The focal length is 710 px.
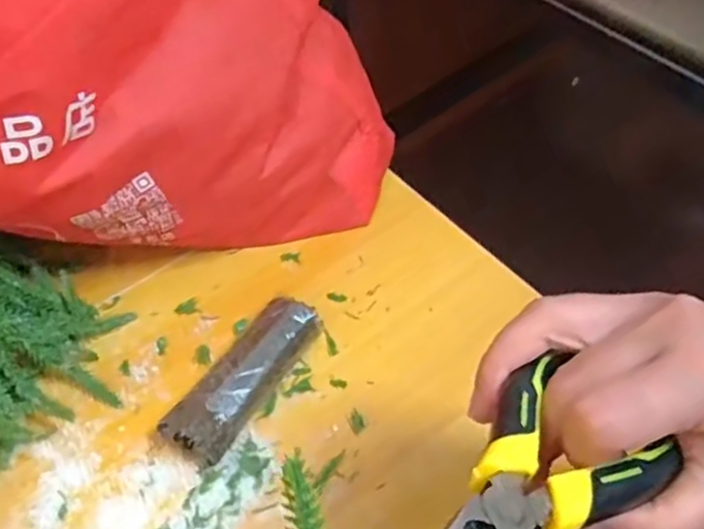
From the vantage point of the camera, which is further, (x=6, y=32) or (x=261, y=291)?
(x=261, y=291)

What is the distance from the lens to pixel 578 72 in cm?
64.7

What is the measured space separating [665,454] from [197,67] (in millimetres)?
303

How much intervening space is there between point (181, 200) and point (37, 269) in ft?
0.33

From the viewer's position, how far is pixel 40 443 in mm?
400

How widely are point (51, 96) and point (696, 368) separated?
29.1 centimetres

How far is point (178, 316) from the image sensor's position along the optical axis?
45.8 cm

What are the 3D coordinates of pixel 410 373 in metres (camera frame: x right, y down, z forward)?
(0.036, 0.067, 0.439)

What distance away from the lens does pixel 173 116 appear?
38.9 cm

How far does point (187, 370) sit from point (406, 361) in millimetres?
135

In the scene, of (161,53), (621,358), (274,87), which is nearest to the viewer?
(621,358)

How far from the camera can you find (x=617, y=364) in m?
0.23

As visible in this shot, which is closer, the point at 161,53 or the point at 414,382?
the point at 161,53

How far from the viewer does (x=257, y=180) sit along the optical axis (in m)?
0.44

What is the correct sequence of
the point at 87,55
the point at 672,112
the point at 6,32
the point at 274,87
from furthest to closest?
1. the point at 672,112
2. the point at 274,87
3. the point at 87,55
4. the point at 6,32

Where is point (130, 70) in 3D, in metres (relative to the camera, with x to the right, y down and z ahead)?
(-0.115, -0.100, 0.369)

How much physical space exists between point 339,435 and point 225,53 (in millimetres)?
228

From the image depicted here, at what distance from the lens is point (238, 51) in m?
0.41

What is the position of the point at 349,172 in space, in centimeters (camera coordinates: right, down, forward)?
(-0.2, -6.3, 48.7)

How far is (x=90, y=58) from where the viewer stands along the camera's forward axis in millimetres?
344

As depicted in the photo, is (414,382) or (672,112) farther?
(672,112)

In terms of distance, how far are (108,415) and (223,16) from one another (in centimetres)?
24.0

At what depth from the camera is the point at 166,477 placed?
0.39 m
